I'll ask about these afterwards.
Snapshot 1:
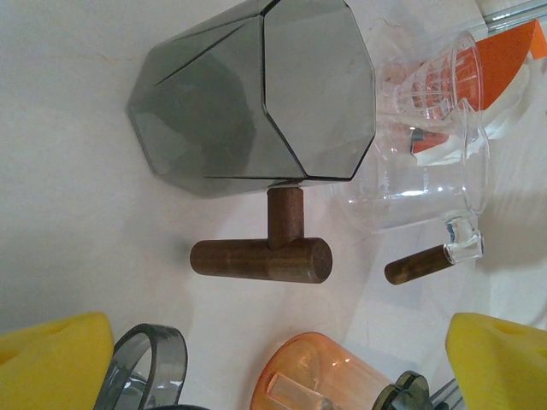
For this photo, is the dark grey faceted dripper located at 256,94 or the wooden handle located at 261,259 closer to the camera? The dark grey faceted dripper
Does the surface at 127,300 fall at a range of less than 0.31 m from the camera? Yes
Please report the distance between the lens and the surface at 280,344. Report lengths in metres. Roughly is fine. 0.26 m
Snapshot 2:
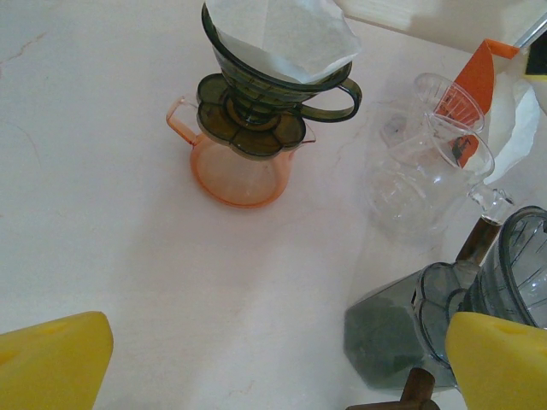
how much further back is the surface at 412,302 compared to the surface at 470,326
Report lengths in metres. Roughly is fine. 0.15 m
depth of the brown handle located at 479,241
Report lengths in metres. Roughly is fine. 0.33 m
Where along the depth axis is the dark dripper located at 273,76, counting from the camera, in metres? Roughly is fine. 0.20 m
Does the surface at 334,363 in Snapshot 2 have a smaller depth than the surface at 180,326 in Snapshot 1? No
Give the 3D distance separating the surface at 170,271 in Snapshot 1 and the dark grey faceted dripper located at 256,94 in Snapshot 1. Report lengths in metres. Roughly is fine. 0.12 m
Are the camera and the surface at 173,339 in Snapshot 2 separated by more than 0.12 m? Yes
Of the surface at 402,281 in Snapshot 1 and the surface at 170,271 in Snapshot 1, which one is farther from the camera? The surface at 402,281 in Snapshot 1
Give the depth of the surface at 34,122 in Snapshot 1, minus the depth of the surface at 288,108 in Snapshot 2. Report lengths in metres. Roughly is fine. -0.10 m
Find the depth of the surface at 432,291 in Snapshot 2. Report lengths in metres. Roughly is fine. 0.24 m
